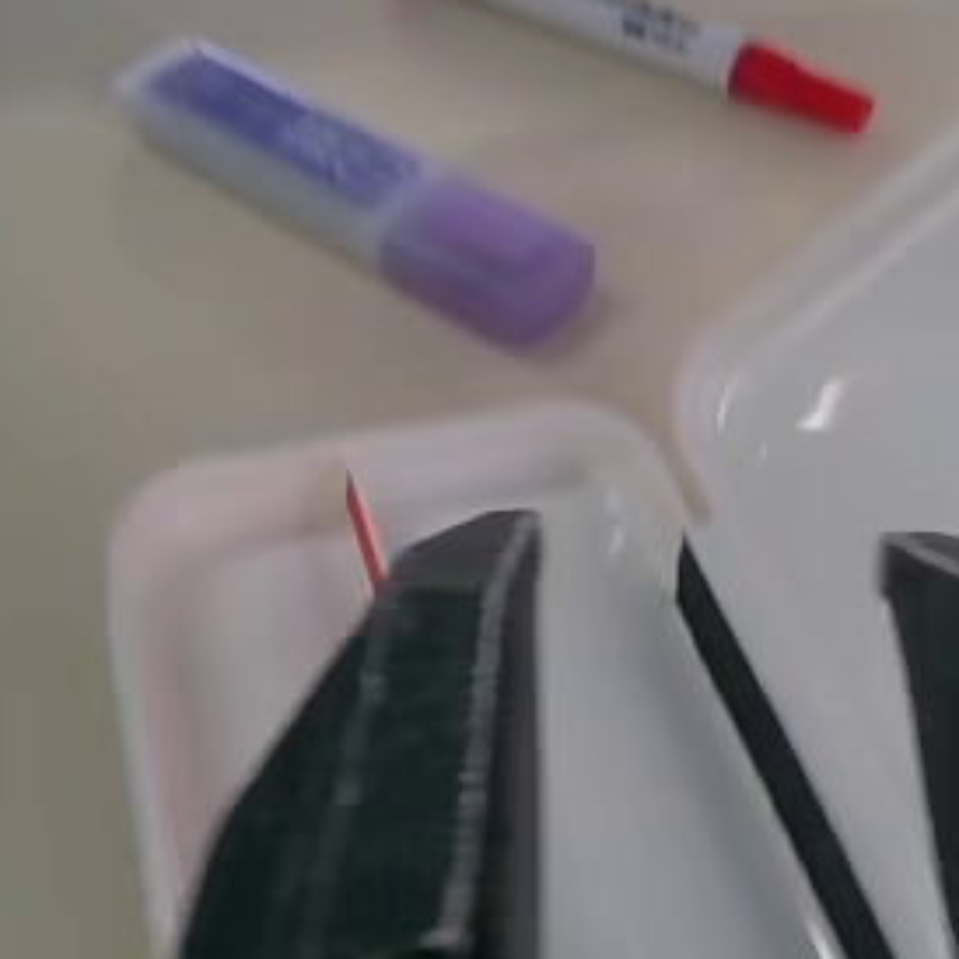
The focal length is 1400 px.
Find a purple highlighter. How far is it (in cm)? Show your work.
Pixel: (453, 239)
Endpoints: (325, 243), (381, 137)
Span in the image = √((381 − 325)² + (243 − 137)²) = 120 px
Actual span ≈ 2.4 cm
Distance = focal length × actual span ÷ span in the image = 1400 × 2.4 ÷ 120 = 28.0 cm
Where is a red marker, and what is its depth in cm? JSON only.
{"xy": [754, 71], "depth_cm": 31.2}
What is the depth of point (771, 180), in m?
0.299
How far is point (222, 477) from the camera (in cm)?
23.1
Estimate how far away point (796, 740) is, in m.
0.201
